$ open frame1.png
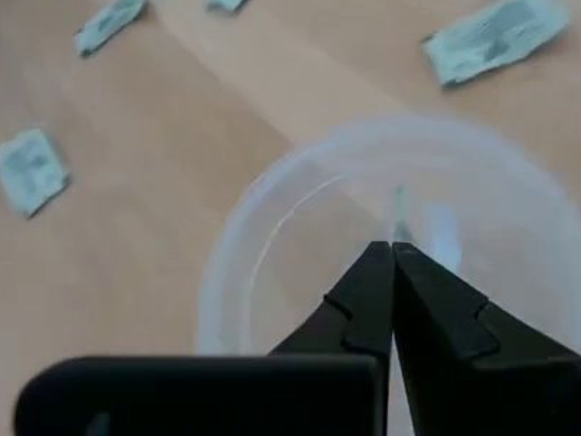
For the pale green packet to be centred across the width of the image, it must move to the left.
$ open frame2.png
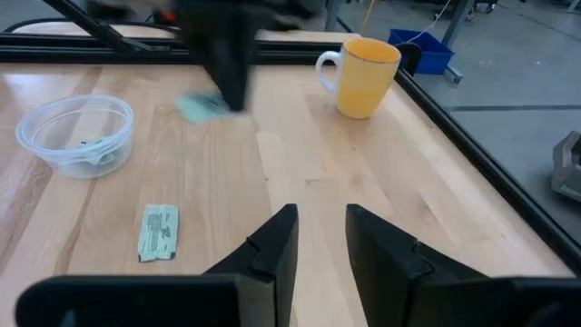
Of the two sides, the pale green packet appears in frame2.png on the left.
